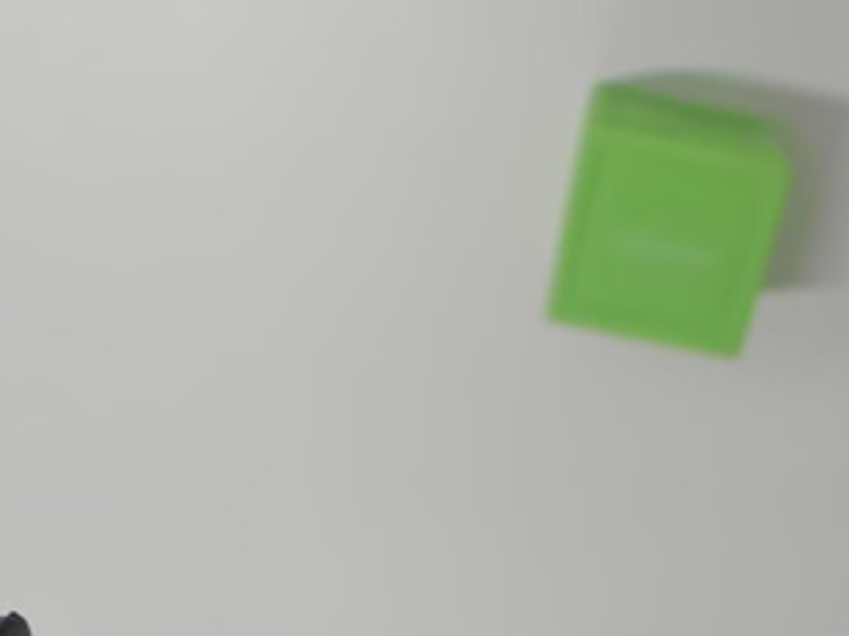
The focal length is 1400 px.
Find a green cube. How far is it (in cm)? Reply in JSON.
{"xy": [676, 203], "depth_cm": 36.1}
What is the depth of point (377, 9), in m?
0.400
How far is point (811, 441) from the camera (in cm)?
43.8
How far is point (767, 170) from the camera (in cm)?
35.9
